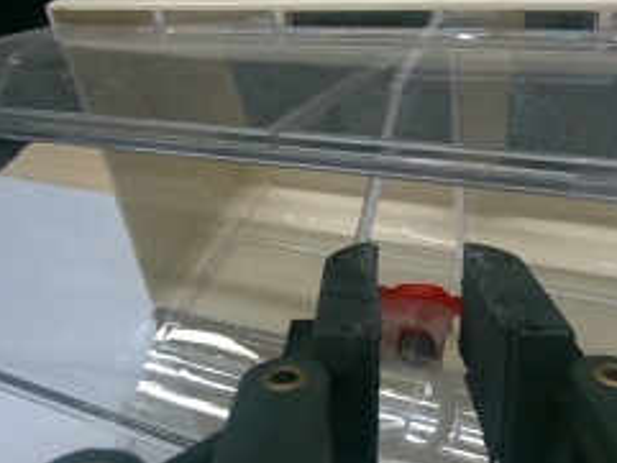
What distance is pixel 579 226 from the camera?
251 mm

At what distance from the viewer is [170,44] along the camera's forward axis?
16.8 centimetres

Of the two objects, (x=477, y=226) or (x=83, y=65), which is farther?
(x=477, y=226)

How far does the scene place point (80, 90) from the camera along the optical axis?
0.432ft

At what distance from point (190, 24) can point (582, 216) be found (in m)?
0.187

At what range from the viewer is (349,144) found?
88mm

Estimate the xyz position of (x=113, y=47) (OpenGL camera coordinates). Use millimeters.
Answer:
(-56, 53, -171)

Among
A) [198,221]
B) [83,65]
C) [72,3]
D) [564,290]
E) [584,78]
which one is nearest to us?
[584,78]

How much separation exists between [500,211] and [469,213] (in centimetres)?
1.5

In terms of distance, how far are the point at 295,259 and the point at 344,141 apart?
0.635 ft

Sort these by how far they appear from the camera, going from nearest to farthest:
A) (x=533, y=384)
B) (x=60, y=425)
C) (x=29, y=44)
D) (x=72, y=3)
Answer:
(x=533, y=384)
(x=29, y=44)
(x=72, y=3)
(x=60, y=425)

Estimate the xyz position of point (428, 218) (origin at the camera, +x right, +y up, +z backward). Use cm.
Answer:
(6.2, 0.6, -28.2)

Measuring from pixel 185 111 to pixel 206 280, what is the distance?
0.174 m

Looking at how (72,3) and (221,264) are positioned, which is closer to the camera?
(72,3)

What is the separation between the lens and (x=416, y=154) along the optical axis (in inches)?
3.25

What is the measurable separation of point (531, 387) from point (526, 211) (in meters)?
0.205

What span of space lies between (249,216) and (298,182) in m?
0.033

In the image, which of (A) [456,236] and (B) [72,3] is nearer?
(B) [72,3]

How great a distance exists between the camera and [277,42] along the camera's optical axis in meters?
0.159

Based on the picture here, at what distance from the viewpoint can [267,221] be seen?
1.001 feet

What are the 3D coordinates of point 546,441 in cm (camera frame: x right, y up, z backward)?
(3.3, -2.9, -7.3)

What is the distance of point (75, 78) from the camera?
142 millimetres

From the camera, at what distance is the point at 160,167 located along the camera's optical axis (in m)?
0.267
